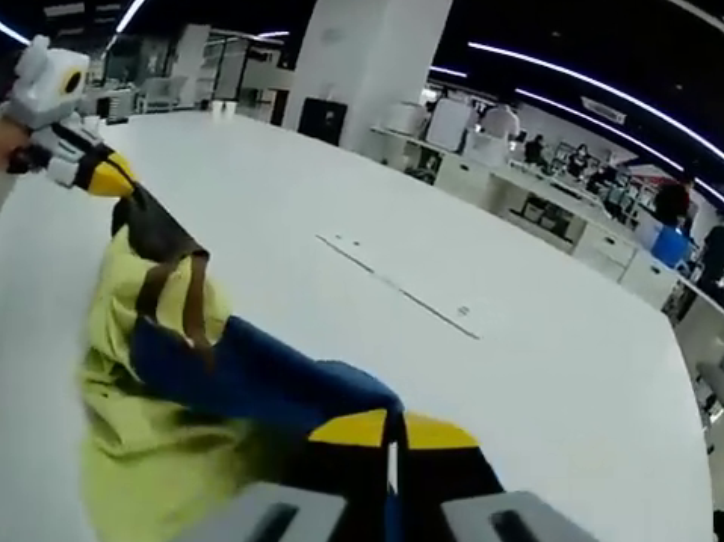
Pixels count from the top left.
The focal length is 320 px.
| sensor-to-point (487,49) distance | 3.55 metres |
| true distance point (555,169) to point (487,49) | 2.20 metres |
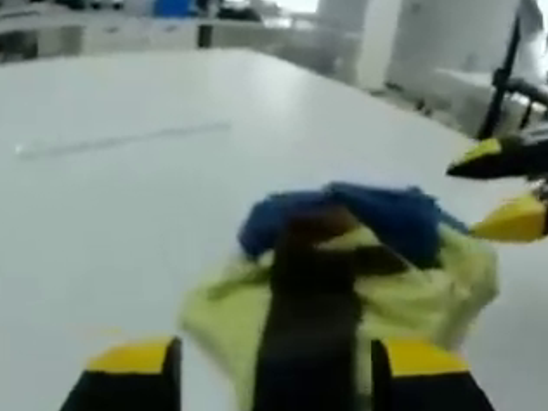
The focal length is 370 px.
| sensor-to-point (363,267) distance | 0.20 metres |
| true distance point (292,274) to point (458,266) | 0.12 metres |
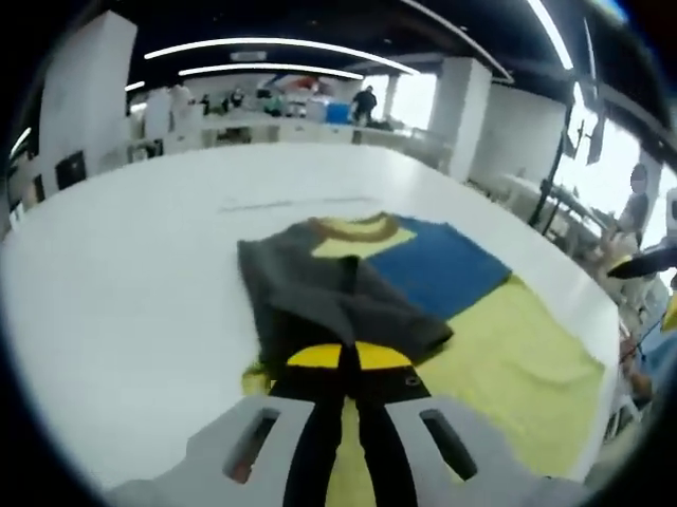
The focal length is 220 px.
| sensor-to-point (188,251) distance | 0.21 metres |
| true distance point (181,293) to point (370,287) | 0.18 metres |
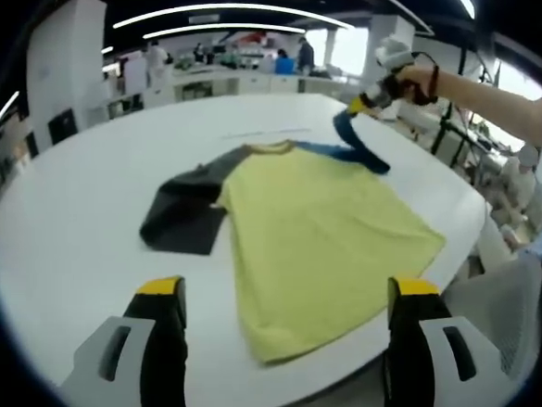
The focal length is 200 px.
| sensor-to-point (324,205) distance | 0.32 metres |
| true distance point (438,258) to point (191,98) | 4.92 metres |
